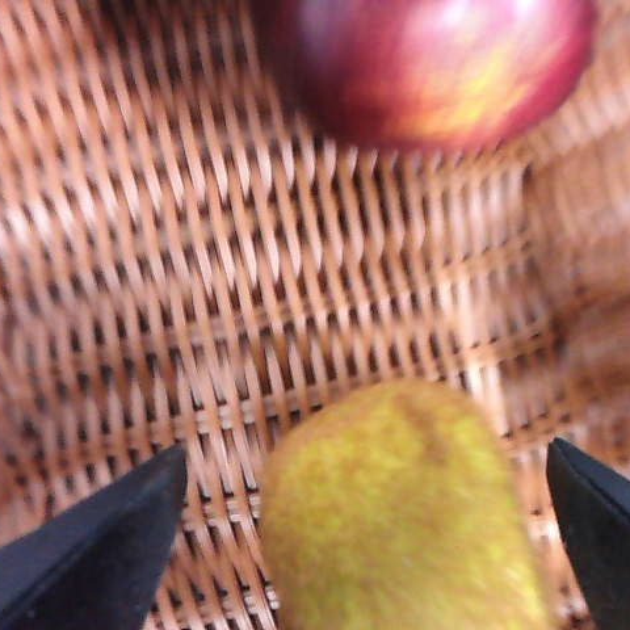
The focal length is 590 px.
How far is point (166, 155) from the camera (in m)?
0.14
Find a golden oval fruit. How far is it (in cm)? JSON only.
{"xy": [399, 512], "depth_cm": 9.9}
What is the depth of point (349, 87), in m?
0.11
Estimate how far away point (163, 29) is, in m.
0.14
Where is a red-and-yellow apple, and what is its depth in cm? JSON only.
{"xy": [425, 59], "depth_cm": 10.2}
